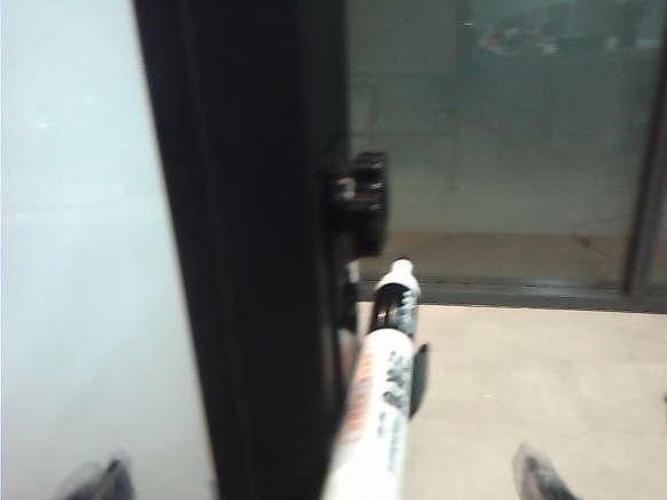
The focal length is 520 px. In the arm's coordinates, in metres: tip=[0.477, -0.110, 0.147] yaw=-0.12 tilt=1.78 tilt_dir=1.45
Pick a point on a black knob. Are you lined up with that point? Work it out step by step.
Black knob: pixel (361, 202)
Going straight down, the gripper lands at: (325, 495)
Offset right in the picture ≈ 0.008 m
Offset up in the picture ≈ 0.021 m
Picture right, in the arm's axes = (cos(yaw), sin(yaw)) = (cos(-0.12), sin(-0.12)) = (0.993, -0.120)
Picture up, in the arm's axes = (-sin(yaw), cos(yaw)) = (0.120, 0.993)
Move = offset right × picture right + offset up × picture up = 0.008 × (0.993, -0.120) + 0.021 × (0.120, 0.993) = (0.010, 0.020) m
Goal = tip + move = (0.477, -0.110) + (0.010, 0.020) = (0.487, -0.090) m
Distance to move = √(0.010² + 0.020²) = 0.022 m
Lined up (within 0.02 m)? 0.022 ≥ 0.02, so no
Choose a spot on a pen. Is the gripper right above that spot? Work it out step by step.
Pen: pixel (378, 416)
Going straight down, the gripper lands at: (325, 495)
Offset right in the picture ≈ 0.010 m
Offset up in the picture ≈ 0.018 m
Picture right, in the arm's axes = (cos(yaw), sin(yaw)) = (cos(-0.12), sin(-0.12)) = (0.993, -0.120)
Picture up, in the arm's axes = (-sin(yaw), cos(yaw)) = (0.120, 0.993)
Move = offset right × picture right + offset up × picture up = 0.010 × (0.993, -0.120) + 0.018 × (0.120, 0.993) = (0.012, 0.017) m
Goal = tip + move = (0.477, -0.110) + (0.012, 0.017) = (0.489, -0.093) m
Distance to move = √(0.012² + 0.017²) = 0.021 m
Lined up (within 0.02 m)? 0.021 ≥ 0.02, so no
